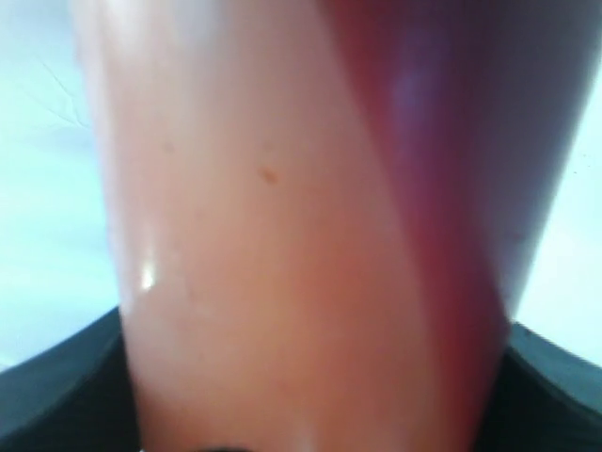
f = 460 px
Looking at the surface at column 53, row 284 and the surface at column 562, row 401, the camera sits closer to the surface at column 562, row 401.
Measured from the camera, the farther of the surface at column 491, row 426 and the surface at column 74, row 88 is the surface at column 74, row 88.
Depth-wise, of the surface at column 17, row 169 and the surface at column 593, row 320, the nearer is the surface at column 593, row 320.
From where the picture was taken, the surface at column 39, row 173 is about 665mm away.
